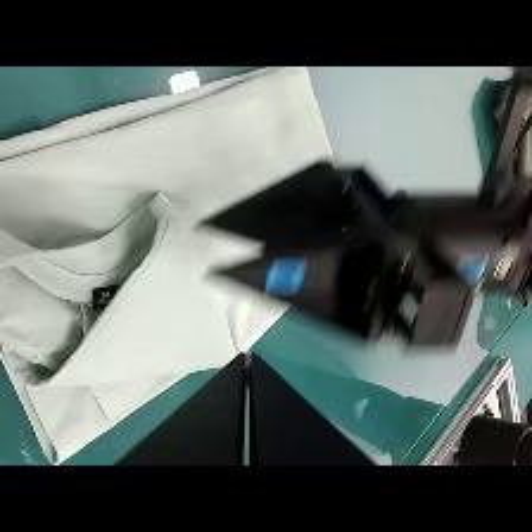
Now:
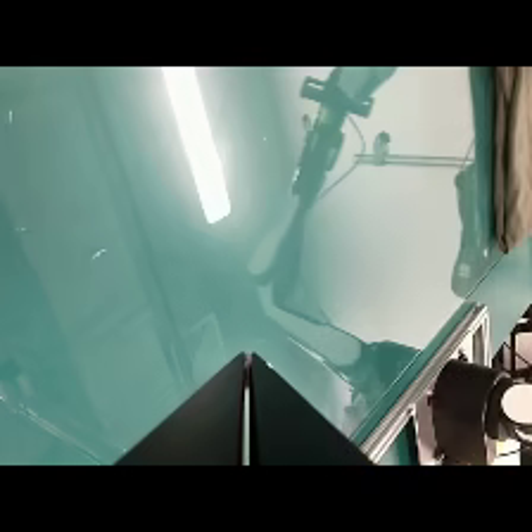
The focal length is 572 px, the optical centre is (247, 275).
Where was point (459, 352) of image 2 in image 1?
[484, 407]
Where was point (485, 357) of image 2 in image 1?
[513, 412]
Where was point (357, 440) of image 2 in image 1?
hidden
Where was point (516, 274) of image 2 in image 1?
out of view
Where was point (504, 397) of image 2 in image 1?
out of view
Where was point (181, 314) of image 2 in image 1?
[204, 376]
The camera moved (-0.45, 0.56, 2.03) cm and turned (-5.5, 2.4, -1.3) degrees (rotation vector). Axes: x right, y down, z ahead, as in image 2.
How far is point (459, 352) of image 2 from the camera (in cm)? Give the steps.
In image 1: (484, 407)
Lens distortion: small
Without the rotation = (484, 407) rotated by (5.5, -2.4, 1.3) degrees = (450, 353)
Shift in x = 450 − 459 = -9 px, too small to triangulate
Depth ≈ 81.7 cm
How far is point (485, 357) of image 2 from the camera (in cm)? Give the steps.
In image 1: (513, 412)
Lens distortion: small
Without the rotation = (513, 412) rotated by (5.5, -2.4, 1.3) degrees = (477, 359)
Shift in x = 477 − 485 = -8 px, too small to triangulate
Depth ≈ 90.3 cm
